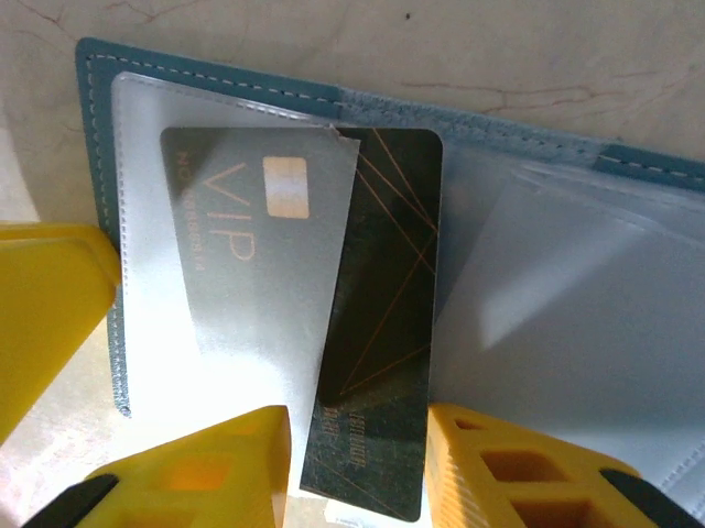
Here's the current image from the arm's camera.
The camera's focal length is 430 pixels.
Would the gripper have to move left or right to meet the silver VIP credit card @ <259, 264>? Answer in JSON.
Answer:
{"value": "left"}
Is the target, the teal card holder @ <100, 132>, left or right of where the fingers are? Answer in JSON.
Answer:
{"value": "left"}
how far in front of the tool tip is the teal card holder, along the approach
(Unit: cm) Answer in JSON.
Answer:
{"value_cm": 3.2}
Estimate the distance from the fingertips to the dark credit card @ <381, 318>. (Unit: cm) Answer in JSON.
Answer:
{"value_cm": 2.7}
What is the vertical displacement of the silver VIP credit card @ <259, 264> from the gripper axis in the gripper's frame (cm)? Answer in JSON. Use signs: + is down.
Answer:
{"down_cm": -3.2}
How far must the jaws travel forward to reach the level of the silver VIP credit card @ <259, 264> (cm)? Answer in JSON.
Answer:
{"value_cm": 1.5}
